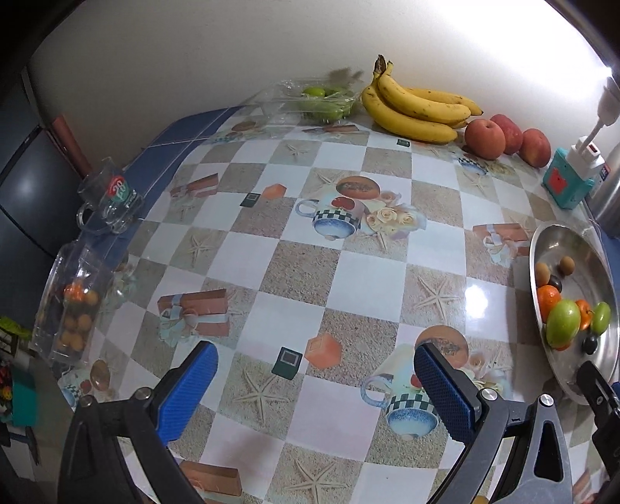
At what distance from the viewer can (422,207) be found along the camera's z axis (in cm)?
25.2

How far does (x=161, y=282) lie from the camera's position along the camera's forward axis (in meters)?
0.246

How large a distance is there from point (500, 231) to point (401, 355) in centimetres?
20.0

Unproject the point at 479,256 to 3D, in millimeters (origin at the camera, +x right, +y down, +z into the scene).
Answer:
(181, -18, 214)

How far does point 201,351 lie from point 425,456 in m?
0.188

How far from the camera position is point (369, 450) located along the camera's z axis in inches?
5.81

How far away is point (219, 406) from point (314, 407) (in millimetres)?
85

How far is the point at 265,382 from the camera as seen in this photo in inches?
7.28

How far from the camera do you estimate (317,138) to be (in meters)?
0.332

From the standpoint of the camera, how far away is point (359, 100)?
326 millimetres

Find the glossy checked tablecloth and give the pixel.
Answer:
(310,279)

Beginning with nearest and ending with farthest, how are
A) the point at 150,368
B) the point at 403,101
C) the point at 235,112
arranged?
the point at 150,368 < the point at 403,101 < the point at 235,112

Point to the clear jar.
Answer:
(74, 306)

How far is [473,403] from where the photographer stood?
0.058m

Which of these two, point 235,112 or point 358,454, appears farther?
point 235,112

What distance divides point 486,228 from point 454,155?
0.146 m

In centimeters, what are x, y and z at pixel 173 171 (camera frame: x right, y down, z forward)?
(-26.3, -19.1, 36.1)

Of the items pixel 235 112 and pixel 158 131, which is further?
pixel 158 131

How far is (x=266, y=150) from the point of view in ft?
1.090
